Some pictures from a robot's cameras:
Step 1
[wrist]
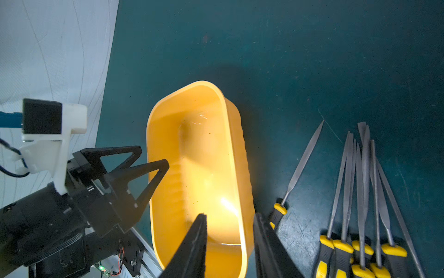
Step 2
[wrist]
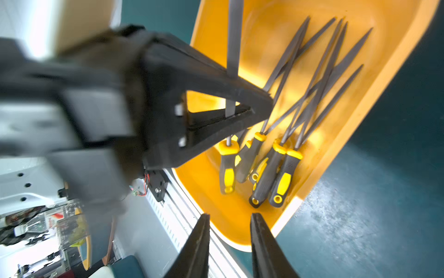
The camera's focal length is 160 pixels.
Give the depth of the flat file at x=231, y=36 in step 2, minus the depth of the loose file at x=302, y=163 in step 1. -122 millimeters.
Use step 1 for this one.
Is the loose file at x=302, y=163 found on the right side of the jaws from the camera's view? Yes.
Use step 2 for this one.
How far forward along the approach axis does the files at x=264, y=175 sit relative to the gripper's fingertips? Approximately 81 millimeters.
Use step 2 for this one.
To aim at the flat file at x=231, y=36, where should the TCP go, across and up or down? Right: 4 millimeters; up: 95 millimeters.
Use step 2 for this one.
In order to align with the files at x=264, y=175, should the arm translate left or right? Right.
